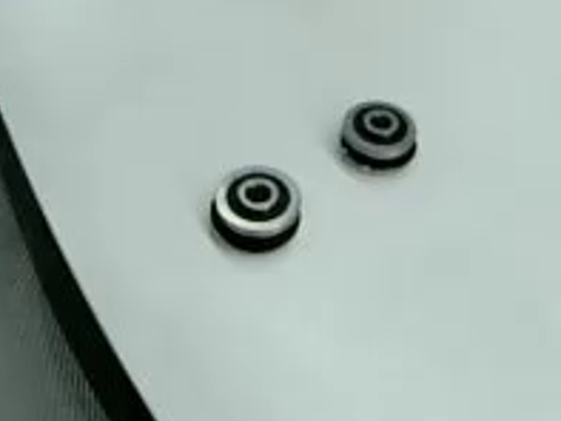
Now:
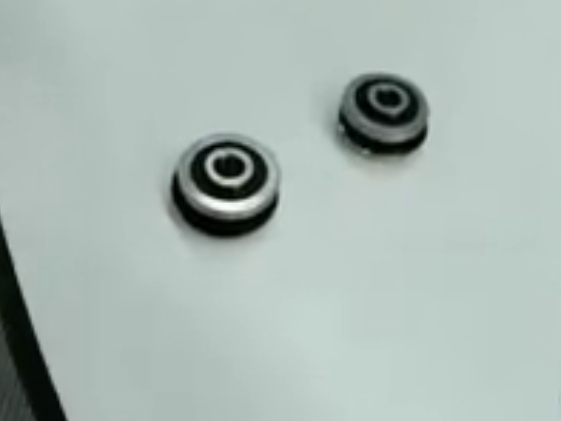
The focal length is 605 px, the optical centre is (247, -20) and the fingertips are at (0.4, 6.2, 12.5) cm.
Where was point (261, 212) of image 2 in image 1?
[288, 229]
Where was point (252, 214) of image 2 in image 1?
[280, 231]
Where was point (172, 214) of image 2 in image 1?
[213, 236]
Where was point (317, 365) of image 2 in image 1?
[350, 360]
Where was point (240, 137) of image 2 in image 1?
[264, 168]
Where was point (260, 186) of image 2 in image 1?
[285, 207]
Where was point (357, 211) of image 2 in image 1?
[368, 224]
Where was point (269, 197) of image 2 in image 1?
[293, 216]
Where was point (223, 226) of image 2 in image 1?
[258, 243]
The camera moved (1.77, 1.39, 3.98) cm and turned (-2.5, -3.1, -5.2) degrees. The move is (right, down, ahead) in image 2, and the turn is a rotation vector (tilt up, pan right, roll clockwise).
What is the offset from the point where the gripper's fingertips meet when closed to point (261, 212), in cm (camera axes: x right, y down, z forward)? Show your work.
In image 1: (288, 229)
Lens distortion: significant, but it mostly cancels in the depth
With the camera's turn undone = (288, 229) rotated by (2.5, 3.1, 5.2) degrees = (299, 204)
Shift in x = 299 - 261 = 38 px
Pixels from centre = 299 - 247 = 52 px
Depth = (focal length * move right - pixels from centre * move ahead) / shift = (605 * 1.77 - 52 * 3.98) / 38 = (1070.85 - 206.96) / 38 = 863.89 / 38 = 22.7 cm
Right of the camera: about 0.6 cm
Down from the camera: about 9.2 cm
Offset = (right, down, depth) - fingertips = (0.6, 9.2, 22.7) - (0.4, 6.2, 12.5) = (0.2, 3.0, 10.2) cm
Between the fingers? no
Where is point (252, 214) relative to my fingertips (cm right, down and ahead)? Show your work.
In image 1: (280, 231)
Lens distortion: significant, but it mostly cancels in the depth
With the camera's turn undone = (280, 231) rotated by (2.5, 3.1, 5.2) degrees = (291, 205)
Shift in x = 291 - 252 = 39 px
Pixels from centre = 291 - 247 = 44 px
Depth = (focal length * move right - pixels from centre * move ahead) / shift = (605 * 1.77 - 44 * 3.98) / 39 = (1070.85 - 175.12) / 39 = 895.73 / 39 = 23.0 cm
Right of the camera: about 0.2 cm
Down from the camera: about 9.3 cm
Offset = (right, down, depth) - fingertips = (0.2, 9.3, 23.0) - (0.4, 6.2, 12.5) = (-0.2, 3.1, 10.5) cm
Between the fingers? no
